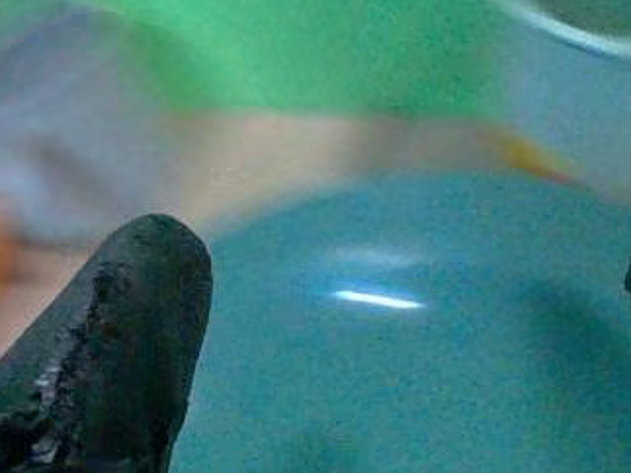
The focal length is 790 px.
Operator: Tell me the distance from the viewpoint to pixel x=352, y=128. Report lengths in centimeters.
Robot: 34.0 cm.
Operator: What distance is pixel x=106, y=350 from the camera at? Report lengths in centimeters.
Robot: 7.3 cm.
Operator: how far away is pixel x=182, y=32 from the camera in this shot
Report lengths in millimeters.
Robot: 349 mm.
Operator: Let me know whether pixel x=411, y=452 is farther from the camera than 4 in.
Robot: Yes.
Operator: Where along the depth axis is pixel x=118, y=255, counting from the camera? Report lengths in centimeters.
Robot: 8.5 cm.
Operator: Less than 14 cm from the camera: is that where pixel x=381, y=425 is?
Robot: No.
